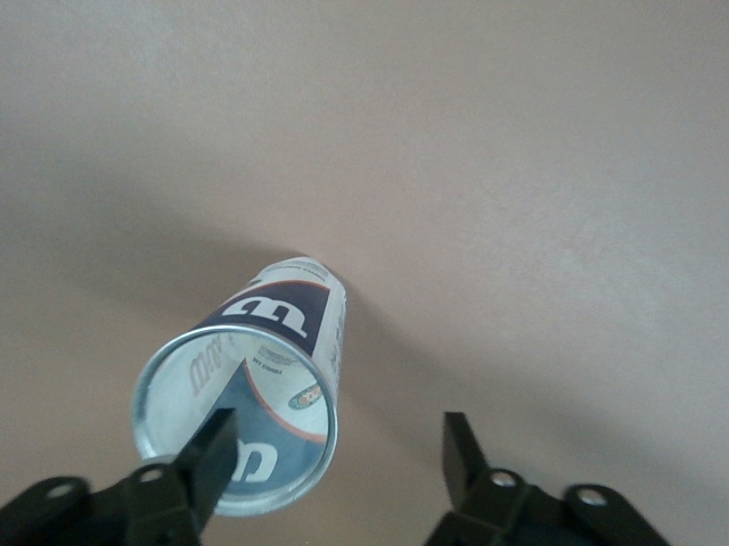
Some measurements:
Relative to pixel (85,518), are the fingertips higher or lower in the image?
higher
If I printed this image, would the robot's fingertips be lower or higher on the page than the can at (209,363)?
lower
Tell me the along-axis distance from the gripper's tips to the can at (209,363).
45 mm
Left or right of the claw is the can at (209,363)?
left
